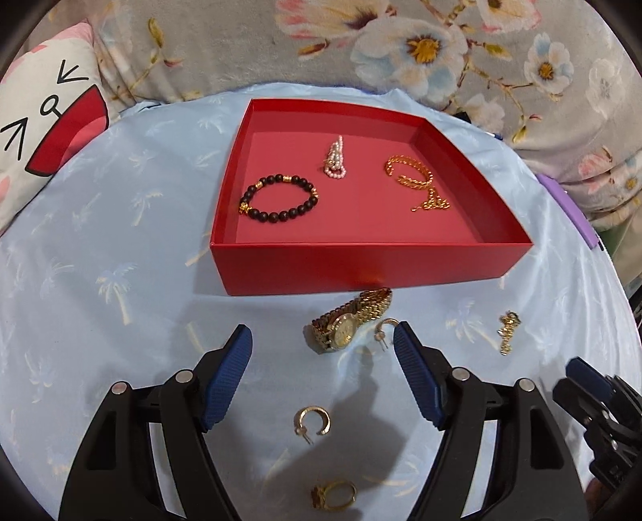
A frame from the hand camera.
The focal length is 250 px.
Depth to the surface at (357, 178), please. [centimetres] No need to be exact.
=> 24 centimetres
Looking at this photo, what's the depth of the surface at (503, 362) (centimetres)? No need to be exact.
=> 14 centimetres
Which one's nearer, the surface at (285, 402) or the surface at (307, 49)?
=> the surface at (285, 402)
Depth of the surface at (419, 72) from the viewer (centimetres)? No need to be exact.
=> 34 centimetres
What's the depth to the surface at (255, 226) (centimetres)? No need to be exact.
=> 18 centimetres
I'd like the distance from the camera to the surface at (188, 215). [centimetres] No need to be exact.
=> 18 centimetres
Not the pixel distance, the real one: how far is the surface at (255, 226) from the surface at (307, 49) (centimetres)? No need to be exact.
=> 36 centimetres
